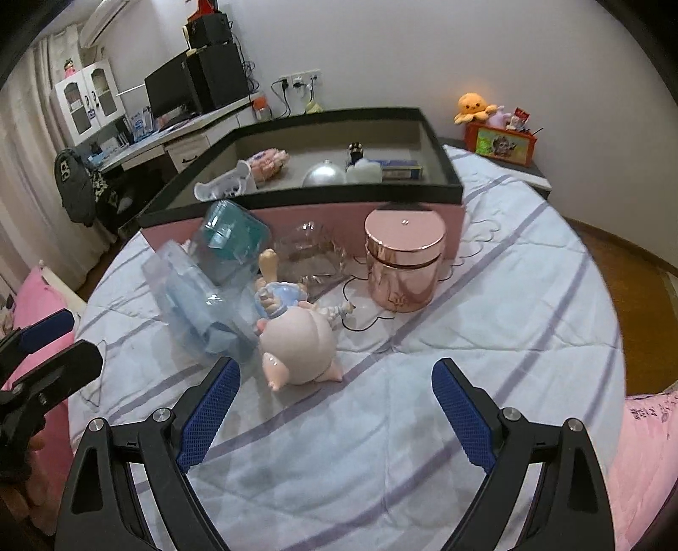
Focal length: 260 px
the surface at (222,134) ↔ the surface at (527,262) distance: 1286 millimeters
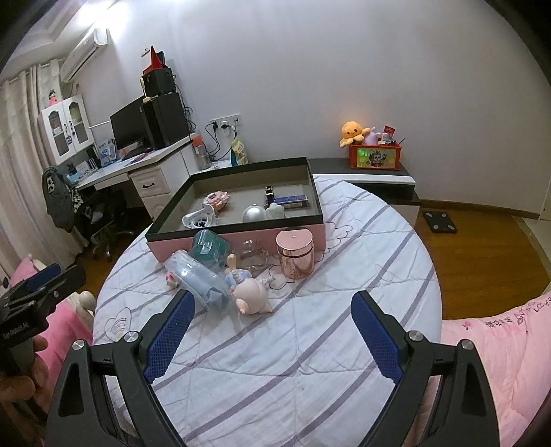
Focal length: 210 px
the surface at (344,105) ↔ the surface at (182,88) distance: 1173 millimeters
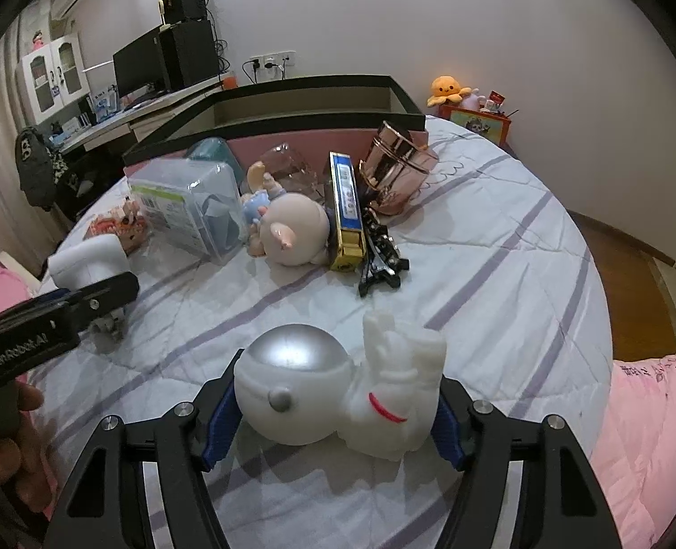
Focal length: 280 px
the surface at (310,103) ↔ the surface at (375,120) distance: 242 millimeters
